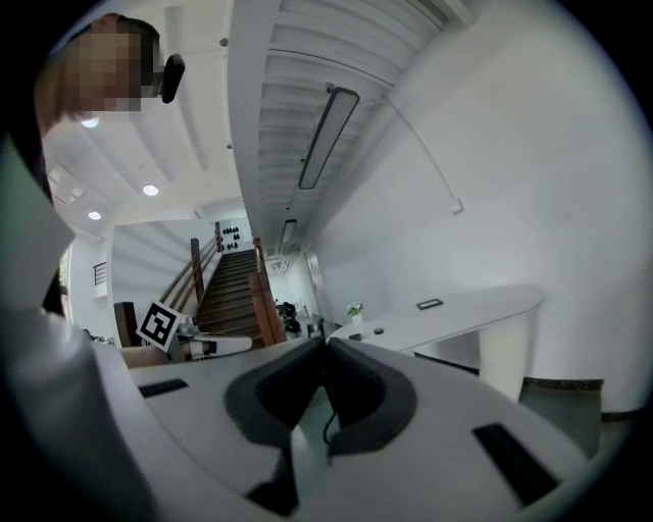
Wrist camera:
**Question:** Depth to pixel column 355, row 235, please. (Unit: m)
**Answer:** Roughly 2.083m.

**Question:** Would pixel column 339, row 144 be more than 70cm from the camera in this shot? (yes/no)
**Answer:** Yes.

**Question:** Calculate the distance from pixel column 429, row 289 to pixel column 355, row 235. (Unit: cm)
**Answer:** Around 119.4cm, point to point.

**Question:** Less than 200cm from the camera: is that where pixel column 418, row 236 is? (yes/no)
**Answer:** Yes.

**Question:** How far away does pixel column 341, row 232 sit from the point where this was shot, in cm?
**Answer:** Roughly 242.8cm from the viewpoint.

